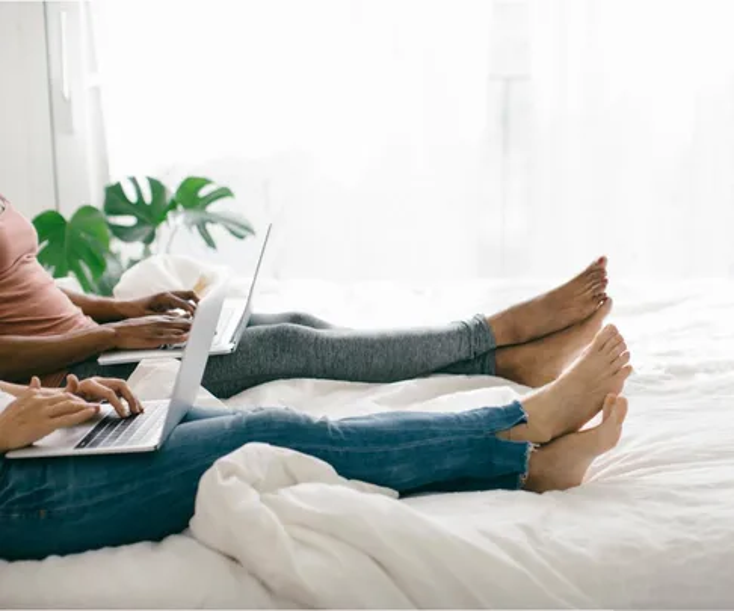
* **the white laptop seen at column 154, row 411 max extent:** 0.4 m
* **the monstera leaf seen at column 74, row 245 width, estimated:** 0.2 m
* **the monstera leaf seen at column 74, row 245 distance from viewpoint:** 3.7 m
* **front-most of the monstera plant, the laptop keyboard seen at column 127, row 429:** The laptop keyboard
